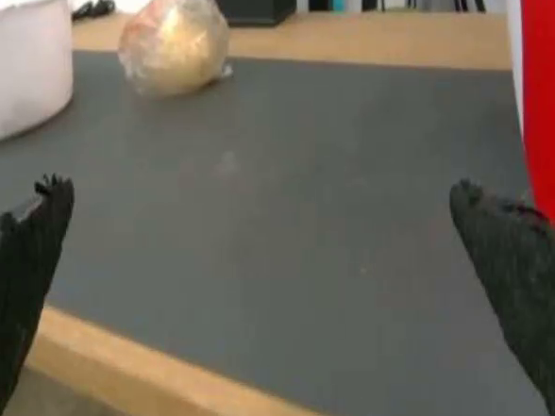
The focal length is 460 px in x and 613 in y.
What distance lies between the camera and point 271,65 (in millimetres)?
577

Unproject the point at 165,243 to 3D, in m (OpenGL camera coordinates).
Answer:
(-0.075, -0.018, -0.301)

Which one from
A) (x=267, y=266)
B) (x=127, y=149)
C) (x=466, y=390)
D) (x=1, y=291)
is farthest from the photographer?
(x=127, y=149)

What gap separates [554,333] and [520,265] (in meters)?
0.013

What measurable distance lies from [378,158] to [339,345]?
0.571 ft

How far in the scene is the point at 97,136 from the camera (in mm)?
435

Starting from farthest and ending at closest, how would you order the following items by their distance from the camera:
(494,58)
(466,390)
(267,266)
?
(494,58), (267,266), (466,390)

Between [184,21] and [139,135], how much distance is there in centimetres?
10.5

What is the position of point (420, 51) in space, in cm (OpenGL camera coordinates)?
(17.6, 14.7, -59.2)

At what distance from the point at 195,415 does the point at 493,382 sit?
0.440 feet

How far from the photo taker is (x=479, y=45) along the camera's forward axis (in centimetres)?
59.1

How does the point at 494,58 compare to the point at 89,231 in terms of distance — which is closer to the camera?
the point at 89,231

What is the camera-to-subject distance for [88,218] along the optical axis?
32.8 centimetres

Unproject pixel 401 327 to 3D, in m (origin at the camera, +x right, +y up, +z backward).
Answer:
(0.062, -0.045, -0.240)

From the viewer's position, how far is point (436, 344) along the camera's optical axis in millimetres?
231

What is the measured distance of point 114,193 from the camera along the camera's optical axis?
352mm

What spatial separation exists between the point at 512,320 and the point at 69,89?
479 millimetres

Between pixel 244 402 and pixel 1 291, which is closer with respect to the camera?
pixel 1 291

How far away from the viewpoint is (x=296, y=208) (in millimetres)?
328

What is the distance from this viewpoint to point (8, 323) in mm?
89

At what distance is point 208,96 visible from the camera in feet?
1.641

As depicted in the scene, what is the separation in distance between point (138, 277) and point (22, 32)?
0.775ft

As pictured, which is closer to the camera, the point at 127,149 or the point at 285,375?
the point at 285,375
